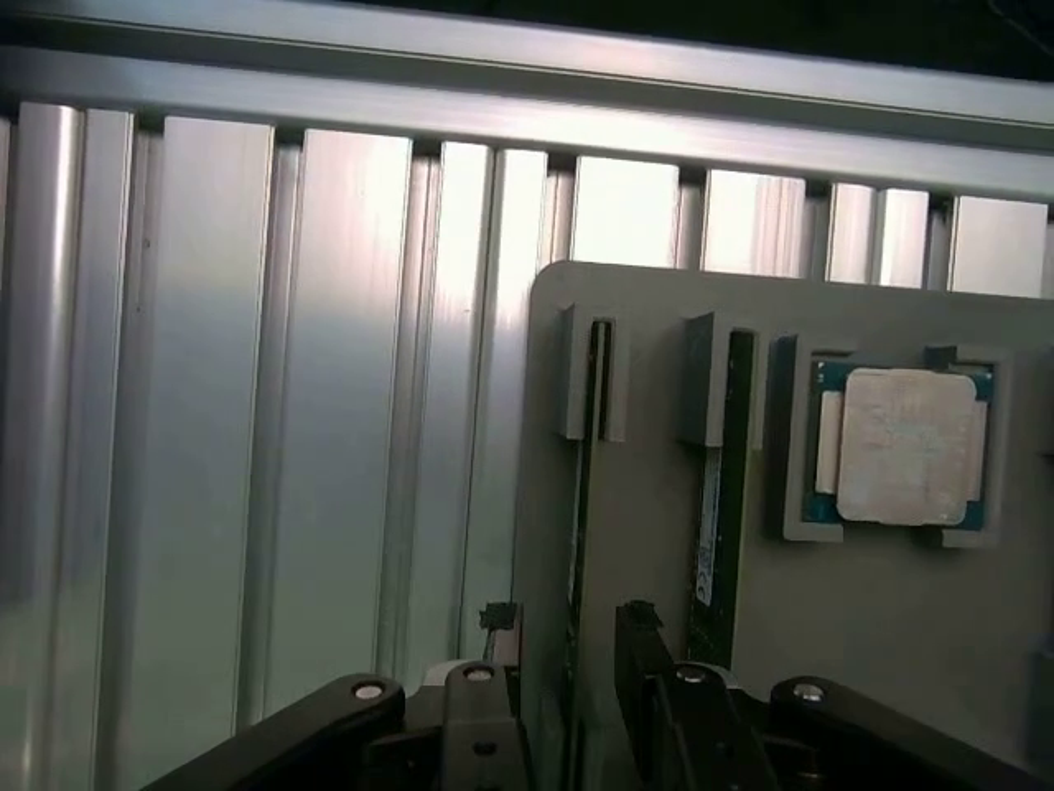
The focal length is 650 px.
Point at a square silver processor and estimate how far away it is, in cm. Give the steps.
Location: (909, 421)
Endpoints: (903, 525), (912, 370)
Span in pixels = sqrt((912 - 903)^2 + (525 - 370)^2) = 155 px
Real span ≈ 4.3 cm
Distance = focal length * real span / span in pixels = 650 * 4.3 / 155 = 18.0 cm
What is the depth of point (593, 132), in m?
0.19
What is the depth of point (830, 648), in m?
0.19
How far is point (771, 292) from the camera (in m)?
0.19
